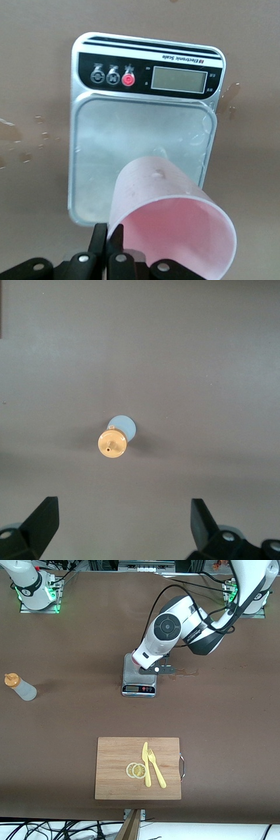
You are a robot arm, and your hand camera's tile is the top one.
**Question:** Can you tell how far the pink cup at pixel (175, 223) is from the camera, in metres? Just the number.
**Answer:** 0.210

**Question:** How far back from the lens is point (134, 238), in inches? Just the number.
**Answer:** 7.8

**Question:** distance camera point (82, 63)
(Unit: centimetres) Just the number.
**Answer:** 23.3

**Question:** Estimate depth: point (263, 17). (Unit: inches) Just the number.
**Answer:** 10.4

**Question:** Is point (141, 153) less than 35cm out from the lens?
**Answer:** Yep

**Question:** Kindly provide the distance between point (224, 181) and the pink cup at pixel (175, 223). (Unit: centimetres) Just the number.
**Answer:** 14.5

